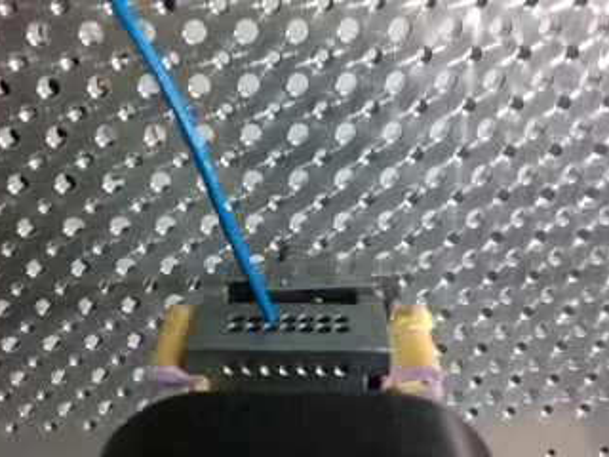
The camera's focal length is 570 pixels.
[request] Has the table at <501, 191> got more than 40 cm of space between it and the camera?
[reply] no
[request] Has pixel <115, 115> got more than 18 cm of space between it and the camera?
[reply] yes
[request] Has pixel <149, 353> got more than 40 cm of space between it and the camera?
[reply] no
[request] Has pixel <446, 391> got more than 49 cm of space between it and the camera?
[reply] no
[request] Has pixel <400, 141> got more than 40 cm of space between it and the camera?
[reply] no
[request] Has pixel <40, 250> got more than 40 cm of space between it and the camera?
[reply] no
